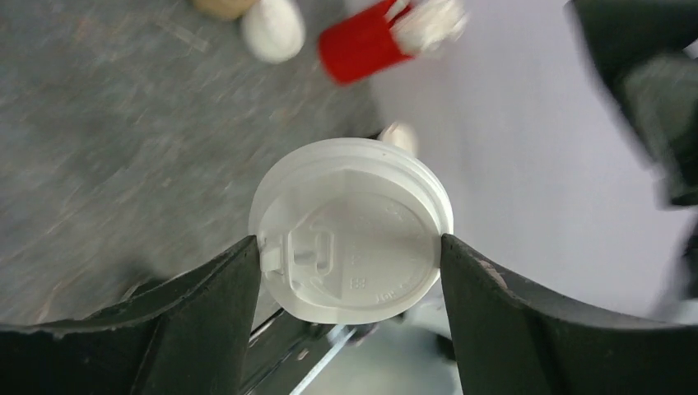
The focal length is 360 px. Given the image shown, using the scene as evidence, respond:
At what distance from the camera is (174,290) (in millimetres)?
89

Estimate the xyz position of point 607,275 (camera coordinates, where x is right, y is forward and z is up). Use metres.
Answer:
(0.475, 0.663, -0.144)

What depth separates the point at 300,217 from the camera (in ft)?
0.474

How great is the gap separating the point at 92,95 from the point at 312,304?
0.360 m

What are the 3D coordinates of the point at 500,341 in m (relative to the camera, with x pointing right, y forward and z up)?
(0.036, 0.086, -0.035)

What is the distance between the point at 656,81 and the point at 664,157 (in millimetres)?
46

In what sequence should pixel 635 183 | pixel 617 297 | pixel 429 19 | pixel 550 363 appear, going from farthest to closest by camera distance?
pixel 617 297 > pixel 635 183 > pixel 429 19 > pixel 550 363

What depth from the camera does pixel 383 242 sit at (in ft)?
0.480

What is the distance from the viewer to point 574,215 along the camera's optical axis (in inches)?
25.79

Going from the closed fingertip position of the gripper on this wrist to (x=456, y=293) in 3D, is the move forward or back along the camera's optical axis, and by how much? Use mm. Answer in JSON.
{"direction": "back", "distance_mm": 27}

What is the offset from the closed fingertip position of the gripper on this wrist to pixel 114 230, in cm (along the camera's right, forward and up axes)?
(-25.0, 21.9, -1.5)

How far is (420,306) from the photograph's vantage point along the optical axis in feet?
1.666

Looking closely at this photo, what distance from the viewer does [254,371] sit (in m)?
0.481

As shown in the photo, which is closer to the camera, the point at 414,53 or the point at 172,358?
the point at 172,358

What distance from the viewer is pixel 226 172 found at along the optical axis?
474 mm

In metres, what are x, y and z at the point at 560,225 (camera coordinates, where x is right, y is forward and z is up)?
(0.393, 0.676, -0.052)

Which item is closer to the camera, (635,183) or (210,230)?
(210,230)

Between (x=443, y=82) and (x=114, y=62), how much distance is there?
21.34 inches

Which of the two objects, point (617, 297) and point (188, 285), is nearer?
point (188, 285)

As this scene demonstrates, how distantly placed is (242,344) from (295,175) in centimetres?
6.3

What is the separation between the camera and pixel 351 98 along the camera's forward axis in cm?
69.0

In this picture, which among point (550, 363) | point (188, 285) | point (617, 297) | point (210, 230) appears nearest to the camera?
point (550, 363)

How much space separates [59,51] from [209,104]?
155 millimetres

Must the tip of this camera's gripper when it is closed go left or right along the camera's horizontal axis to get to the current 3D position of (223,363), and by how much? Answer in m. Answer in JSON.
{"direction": "left", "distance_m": 0.036}

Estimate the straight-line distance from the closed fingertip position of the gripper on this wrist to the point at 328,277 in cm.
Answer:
1.8

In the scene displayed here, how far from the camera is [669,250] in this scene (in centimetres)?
59.5

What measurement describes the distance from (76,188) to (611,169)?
2.466ft
